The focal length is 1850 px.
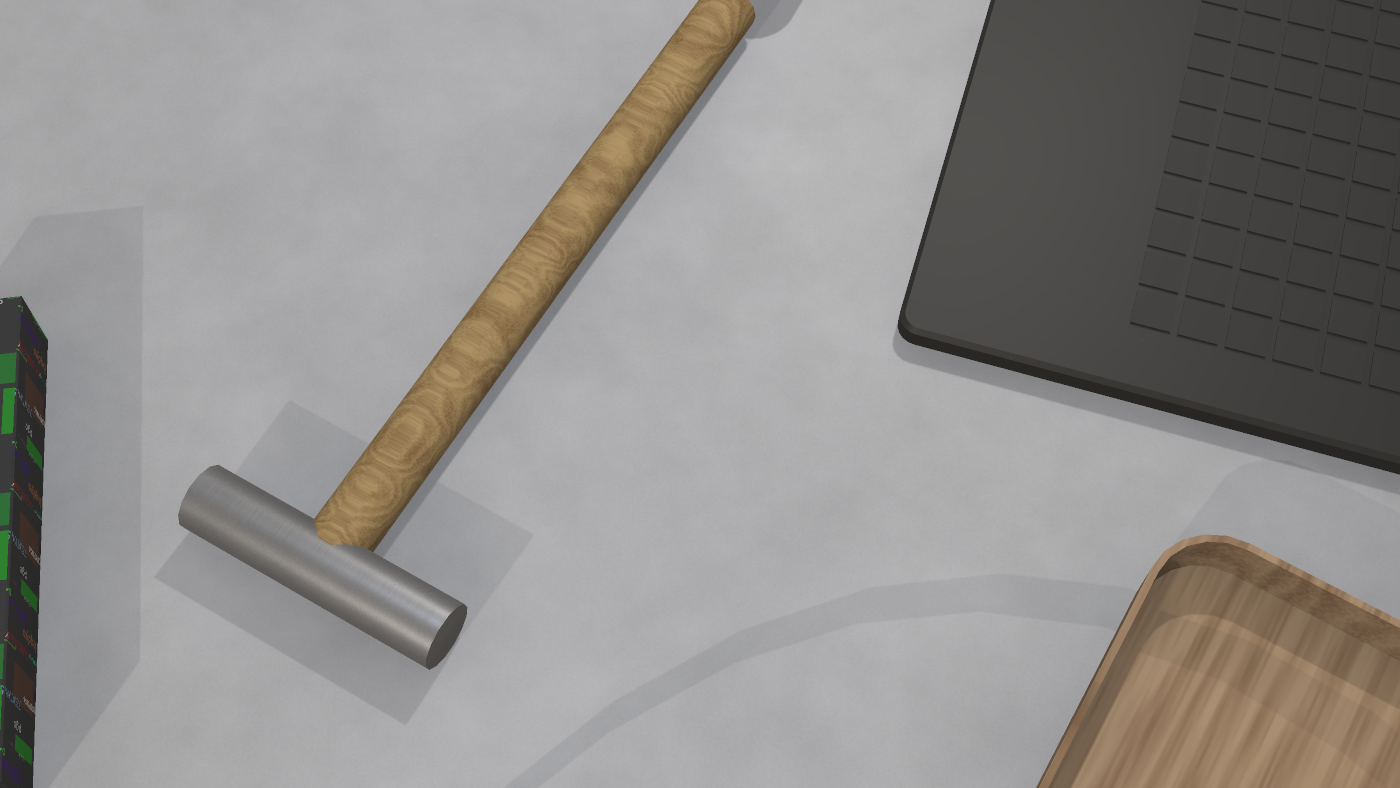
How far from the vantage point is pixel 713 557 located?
2.297ft

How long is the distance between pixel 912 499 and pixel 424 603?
191 mm

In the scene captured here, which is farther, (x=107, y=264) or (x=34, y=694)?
(x=107, y=264)

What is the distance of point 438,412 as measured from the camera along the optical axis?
70.0cm

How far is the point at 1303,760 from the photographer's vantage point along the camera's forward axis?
2.179 ft

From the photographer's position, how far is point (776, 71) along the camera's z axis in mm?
807

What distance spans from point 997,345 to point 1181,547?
11.0 centimetres

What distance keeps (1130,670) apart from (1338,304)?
18.0cm

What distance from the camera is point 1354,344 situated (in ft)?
2.410

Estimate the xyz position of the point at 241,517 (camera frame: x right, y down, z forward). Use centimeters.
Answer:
(-16.8, 4.5, 67.6)

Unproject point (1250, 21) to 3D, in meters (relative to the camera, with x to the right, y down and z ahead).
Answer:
(0.241, -0.163, 0.808)

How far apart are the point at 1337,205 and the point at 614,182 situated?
0.299m

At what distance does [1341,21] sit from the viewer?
0.809m

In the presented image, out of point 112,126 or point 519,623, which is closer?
point 519,623

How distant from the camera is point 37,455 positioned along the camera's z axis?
70.5cm

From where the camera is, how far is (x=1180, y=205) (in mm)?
763

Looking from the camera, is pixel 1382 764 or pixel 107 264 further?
pixel 107 264

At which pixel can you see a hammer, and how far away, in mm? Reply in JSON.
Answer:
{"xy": [459, 377], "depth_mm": 706}
